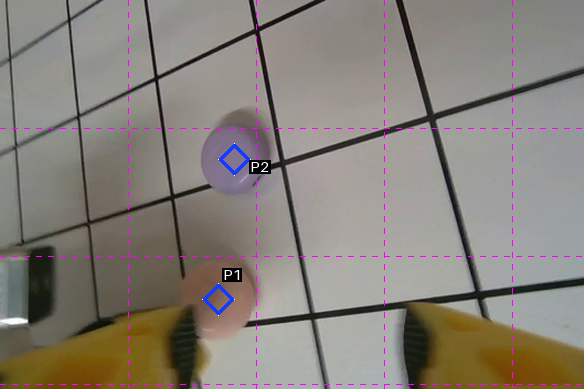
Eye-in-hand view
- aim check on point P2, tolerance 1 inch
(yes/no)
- No
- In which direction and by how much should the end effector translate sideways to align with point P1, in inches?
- Left 2 inches
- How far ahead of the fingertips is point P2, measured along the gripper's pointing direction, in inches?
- 8 inches
